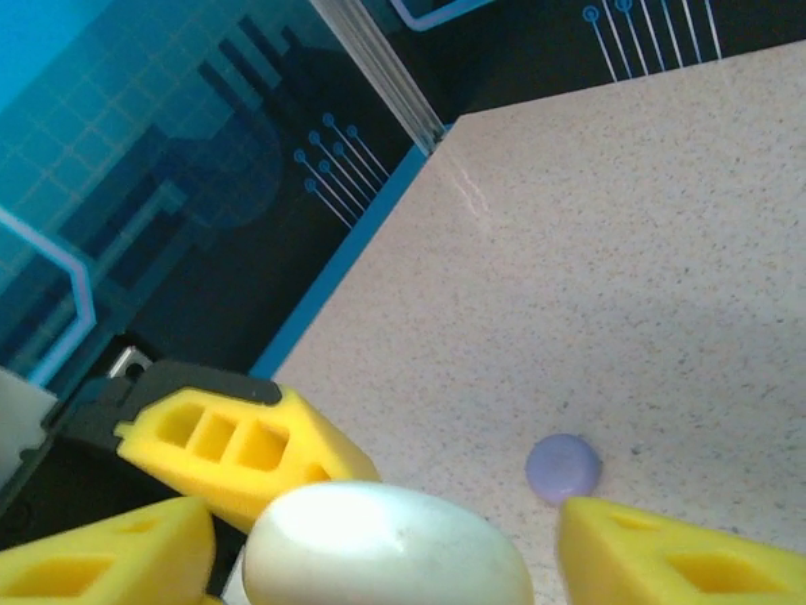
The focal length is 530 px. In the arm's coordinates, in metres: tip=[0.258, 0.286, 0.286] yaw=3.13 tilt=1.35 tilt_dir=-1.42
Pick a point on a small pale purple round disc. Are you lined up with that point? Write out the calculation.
Small pale purple round disc: at (565, 466)
Where the gripper would land if it went straight down: (383, 525)
Error right in the picture ≈ -0.031 m (as if seen from straight overhead; perspective puts the point's pixel right of the landing spot)
Error up in the picture ≈ 0.157 m
Picture right, in the arm's axes = (cos(yaw), sin(yaw)) = (cos(3.13), sin(3.13)) = (-1.000, 0.012)
Picture up, in the arm's axes = (-sin(yaw), cos(yaw)) = (-0.012, -1.000)
Move = error right × picture right + error up × picture up = -0.031 × (-1.000, 0.012) + 0.157 × (-0.012, -1.000) = (0.029, -0.157) m
Target = tip + move = (0.258, 0.286) + (0.029, -0.157) = (0.287, 0.129) m
Distance to move = √(0.029² + (-0.157)²) = 0.160 m
Lined up (within 0.02 m)? 0.160 ≥ 0.02, so no
